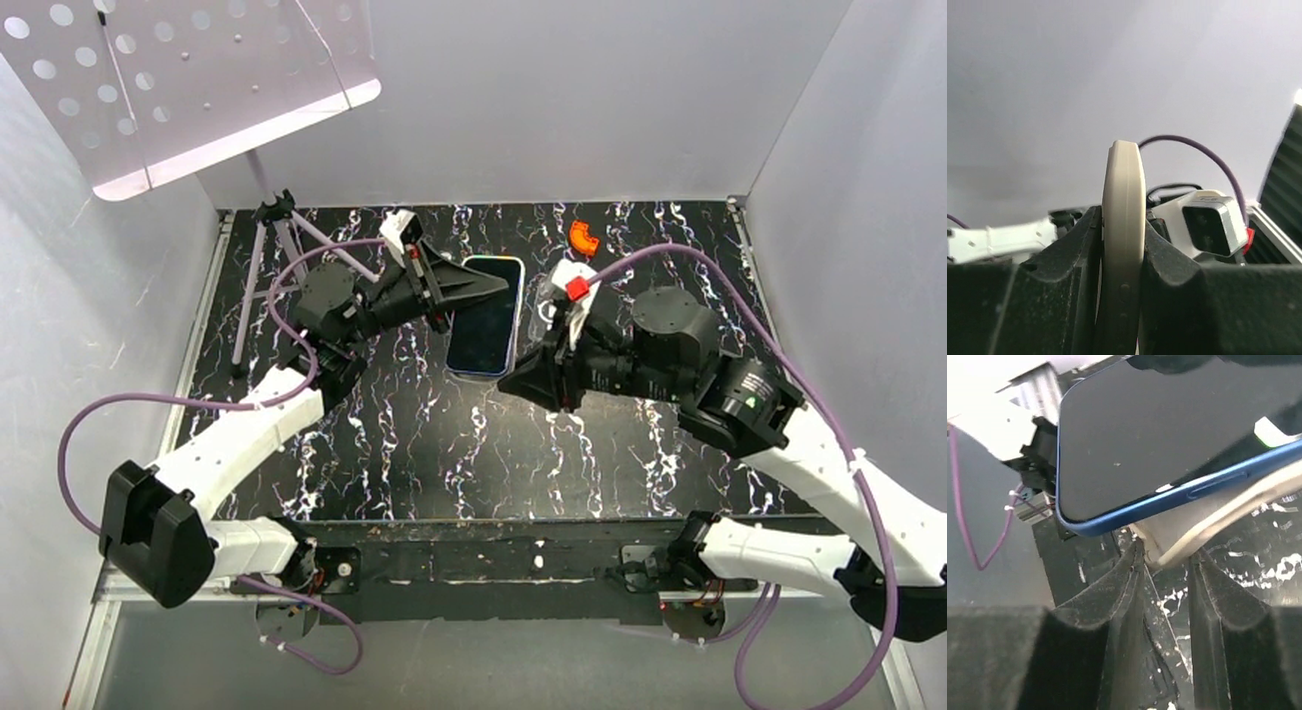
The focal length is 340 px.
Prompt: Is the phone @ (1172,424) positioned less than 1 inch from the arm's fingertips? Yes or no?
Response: no

